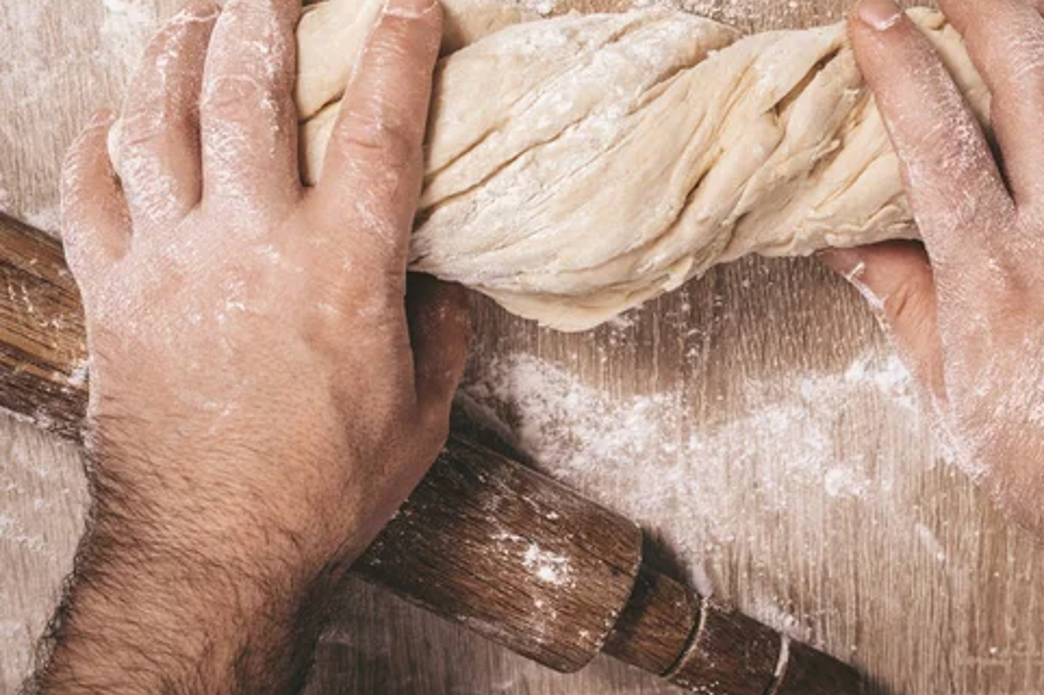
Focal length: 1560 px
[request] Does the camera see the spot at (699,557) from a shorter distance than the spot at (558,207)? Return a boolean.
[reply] false
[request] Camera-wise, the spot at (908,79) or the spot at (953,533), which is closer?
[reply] the spot at (908,79)
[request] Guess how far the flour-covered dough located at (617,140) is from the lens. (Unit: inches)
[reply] 17.4 in
